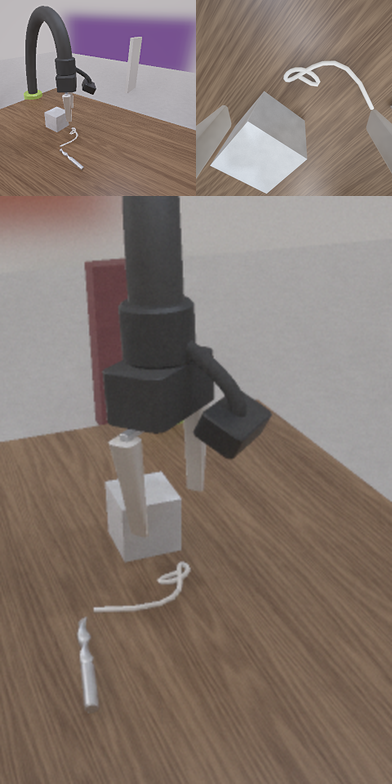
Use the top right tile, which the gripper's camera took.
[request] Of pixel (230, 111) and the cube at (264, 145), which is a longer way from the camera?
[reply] Pixel (230, 111)
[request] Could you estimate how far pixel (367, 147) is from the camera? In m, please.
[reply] 0.204m
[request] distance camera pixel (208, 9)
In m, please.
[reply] 0.141m
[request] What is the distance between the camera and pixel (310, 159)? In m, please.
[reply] 0.215m
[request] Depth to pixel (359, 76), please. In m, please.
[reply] 0.163m
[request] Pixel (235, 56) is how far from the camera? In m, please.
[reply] 0.158m
